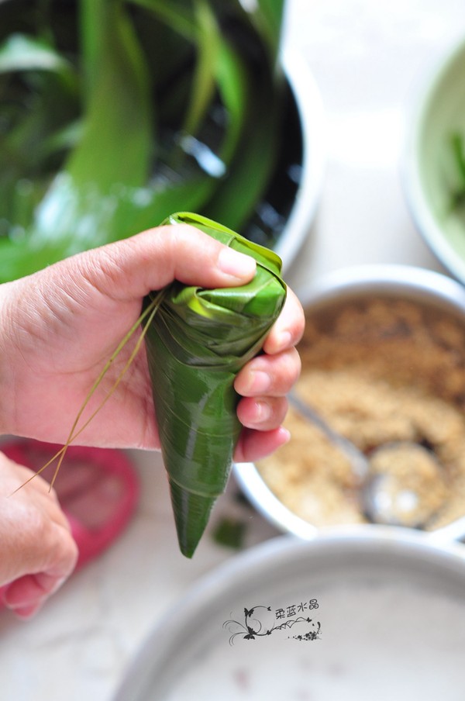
| the cone-shaped leaf wrap length estimate | 125mm. |
| the metal spoon real width | 46mm. |
| distance camera to the cone-shaped leaf wrap | 439mm. |
